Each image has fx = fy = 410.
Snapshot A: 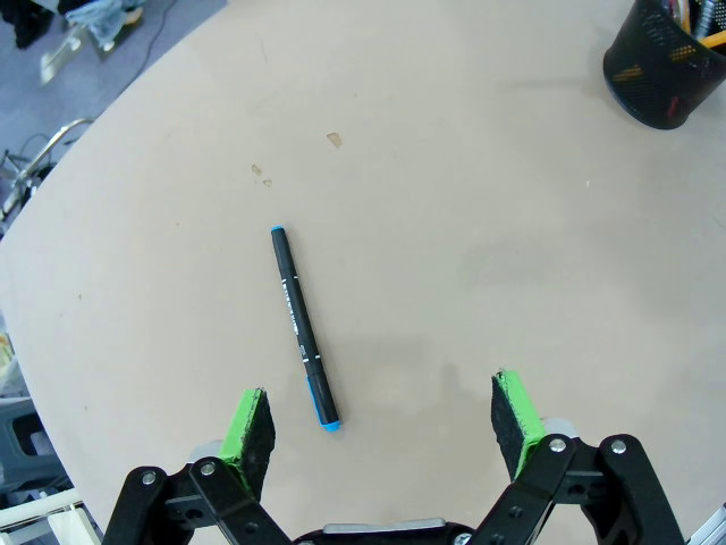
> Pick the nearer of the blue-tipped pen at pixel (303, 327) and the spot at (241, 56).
The blue-tipped pen at pixel (303, 327).
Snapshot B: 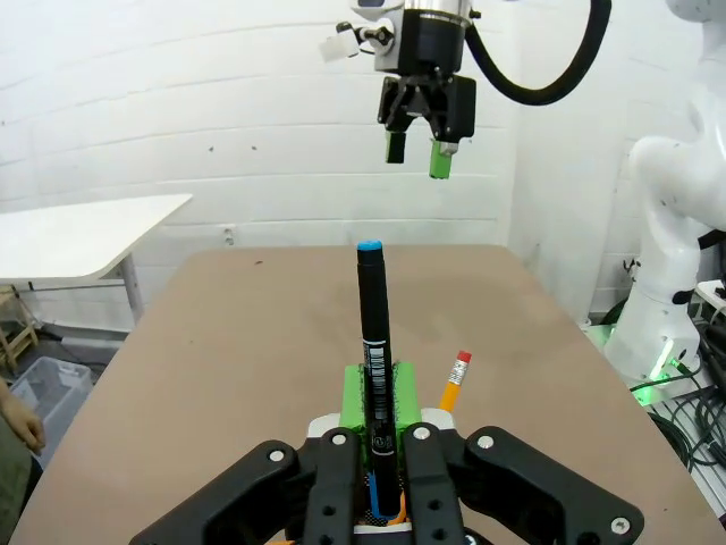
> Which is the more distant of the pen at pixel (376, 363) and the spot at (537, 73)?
The spot at (537, 73).
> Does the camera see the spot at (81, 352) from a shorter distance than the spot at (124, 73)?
No.
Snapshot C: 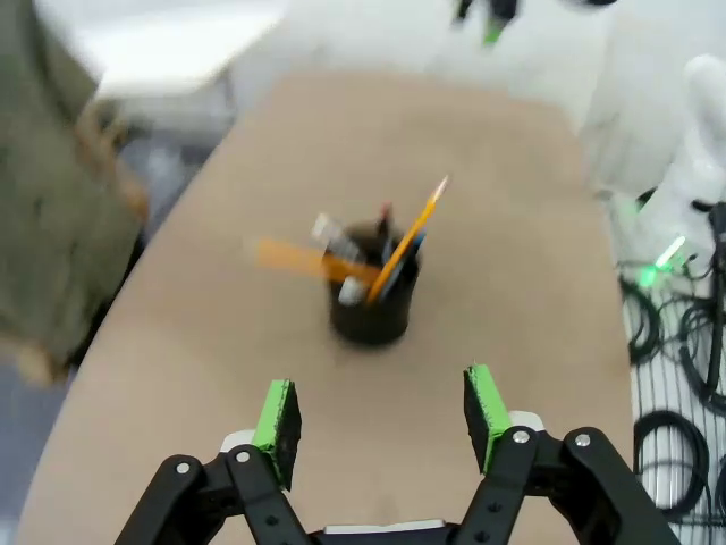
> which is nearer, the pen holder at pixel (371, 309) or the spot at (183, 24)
The pen holder at pixel (371, 309).
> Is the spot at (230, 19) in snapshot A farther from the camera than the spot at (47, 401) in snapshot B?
No.
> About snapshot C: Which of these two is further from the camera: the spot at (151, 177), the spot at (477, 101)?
The spot at (151, 177).
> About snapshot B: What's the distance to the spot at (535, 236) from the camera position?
63.0 inches.
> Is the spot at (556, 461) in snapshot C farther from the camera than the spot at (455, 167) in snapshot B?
No.
